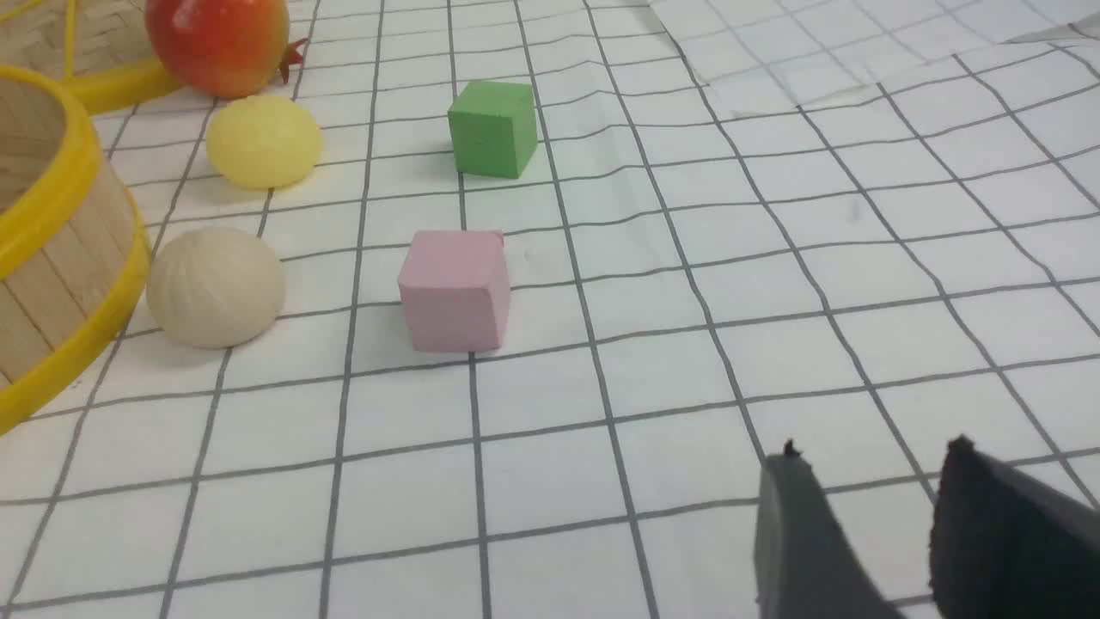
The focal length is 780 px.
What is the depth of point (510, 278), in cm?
33.5
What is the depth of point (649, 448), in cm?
26.3
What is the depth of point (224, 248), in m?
0.30
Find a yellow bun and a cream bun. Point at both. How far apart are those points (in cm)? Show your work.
Yellow bun: at (264, 142), depth ~ 37.6 cm
Cream bun: at (215, 285), depth ~ 29.3 cm
Gap across the image ~ 7.4 cm
Depth gap = 37.6 - 29.3 = 8.3 cm
Distance = sqrt(gap across the image**2 + depth gap**2) = sqrt(7.4**2 + 8.3**2) = 11.1 cm
